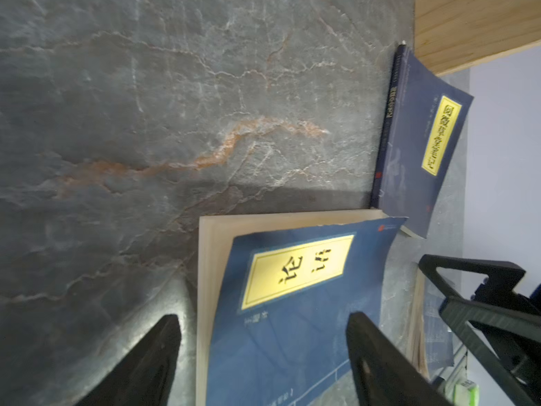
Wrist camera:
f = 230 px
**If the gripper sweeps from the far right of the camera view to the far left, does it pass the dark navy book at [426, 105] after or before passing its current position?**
before

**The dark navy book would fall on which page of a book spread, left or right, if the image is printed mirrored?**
left

